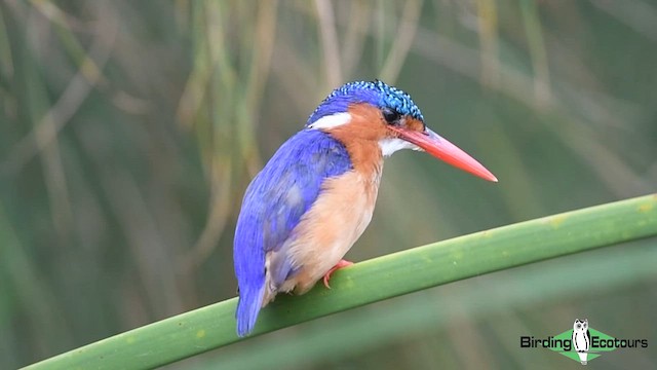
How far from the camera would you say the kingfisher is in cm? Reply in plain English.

It's roughly 48.0 cm from the lens.

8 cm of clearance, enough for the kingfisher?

yes

